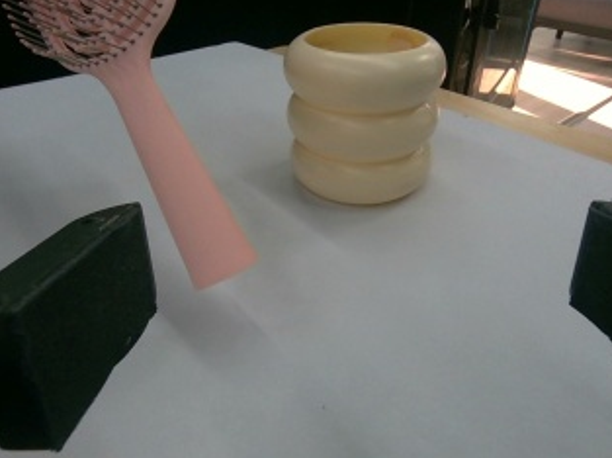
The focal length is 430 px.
The pink handle at (x=212, y=243) remains still. In the picture, must the pink brush at (x=92, y=28) travel down or up to get to it? -> Down
width of the pink handle at (x=212, y=243) less than 2 inches? Write 1 for yes and 0 for no. -> 1
As the image shows it, is the pink handle at (x=212, y=243) left or right of the pink brush at (x=92, y=28)? -> Right
